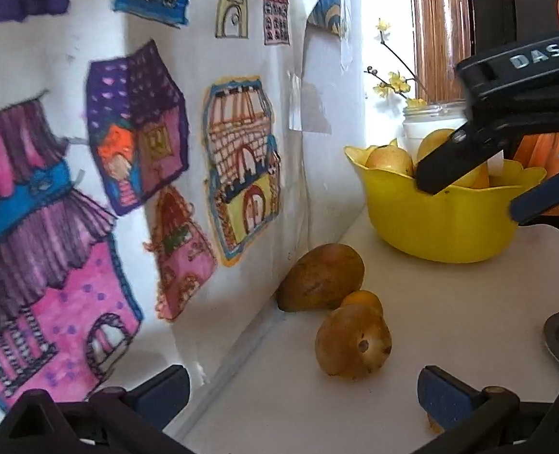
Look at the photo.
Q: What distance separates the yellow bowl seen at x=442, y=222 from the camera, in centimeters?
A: It's 29.2cm away.
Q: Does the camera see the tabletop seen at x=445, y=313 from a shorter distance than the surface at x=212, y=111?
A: No
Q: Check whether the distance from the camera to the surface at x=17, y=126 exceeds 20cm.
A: No
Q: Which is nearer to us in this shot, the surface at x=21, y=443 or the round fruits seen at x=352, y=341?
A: It's the surface at x=21, y=443.
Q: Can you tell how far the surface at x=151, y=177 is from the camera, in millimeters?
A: About 144mm.
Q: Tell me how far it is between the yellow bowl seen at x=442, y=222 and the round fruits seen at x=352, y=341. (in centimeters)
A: Around 15.4cm.
